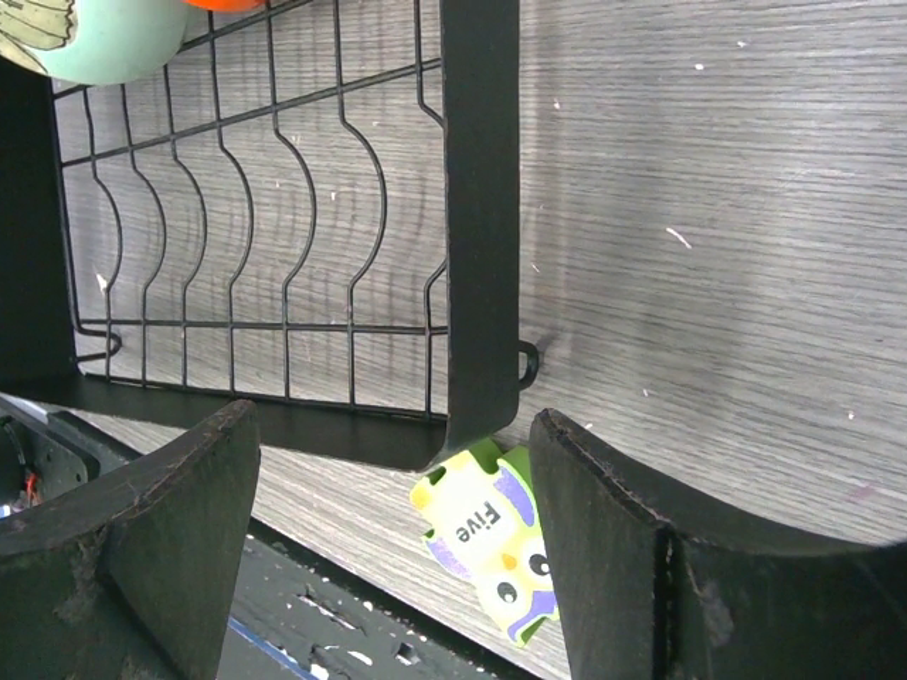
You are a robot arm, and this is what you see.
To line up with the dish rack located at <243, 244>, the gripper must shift left.
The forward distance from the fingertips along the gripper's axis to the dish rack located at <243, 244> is 153 millimetres.
